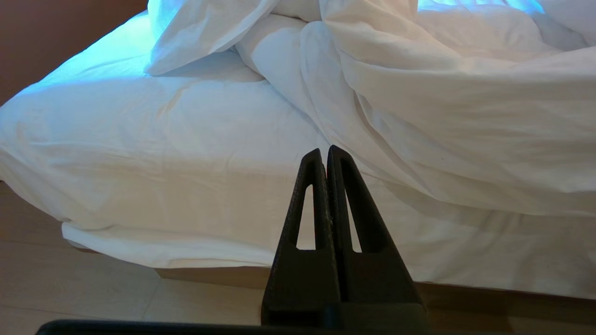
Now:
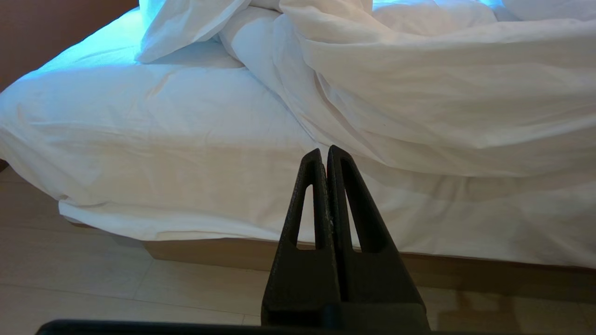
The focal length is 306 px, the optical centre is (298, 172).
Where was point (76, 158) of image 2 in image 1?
[81, 182]
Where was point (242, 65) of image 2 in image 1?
[262, 78]
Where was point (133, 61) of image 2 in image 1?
[142, 73]
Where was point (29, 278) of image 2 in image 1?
[29, 299]
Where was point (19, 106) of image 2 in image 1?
[19, 125]
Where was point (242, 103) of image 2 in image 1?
[267, 123]
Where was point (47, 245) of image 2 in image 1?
[49, 263]
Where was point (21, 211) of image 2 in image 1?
[21, 224]
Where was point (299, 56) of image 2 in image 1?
[336, 74]
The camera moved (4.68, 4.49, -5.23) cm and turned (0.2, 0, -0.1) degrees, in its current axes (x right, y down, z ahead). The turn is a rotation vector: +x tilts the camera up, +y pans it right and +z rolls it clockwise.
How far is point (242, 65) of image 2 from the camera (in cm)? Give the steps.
Same point in image 1: (262, 78)
Lens distortion: small
Without the rotation = (262, 78) rotated by (-0.2, 0, 0.1) degrees = (262, 79)
Parallax in x = 262 - 242 = 20 px
Pixels from centre = 262 - 298 = -36 px
Depth = (focal length * move right - pixels from centre * move ahead) / parallax = (306 * 4.68 - (-36) * (-5.23)) / 20 = (1432.08 - 188.28) / 20 = 1243.8 / 20 = 62.2 cm
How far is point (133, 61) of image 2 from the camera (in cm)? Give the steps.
Same point in image 1: (142, 73)
Lens distortion: small
Without the rotation = (142, 73) rotated by (-0.2, 0, 0.1) degrees = (142, 74)
Parallax in y = 74 - 61 = 13 px
Pixels from centre = 74 - 172 = -98 px
Depth = (focal length * move down - pixels from centre * move ahead) / parallax = (306 * 4.49 - (-98) * (-5.23)) / 13 = (1373.94 - 512.54) / 13 = 861.4 / 13 = 66.3 cm
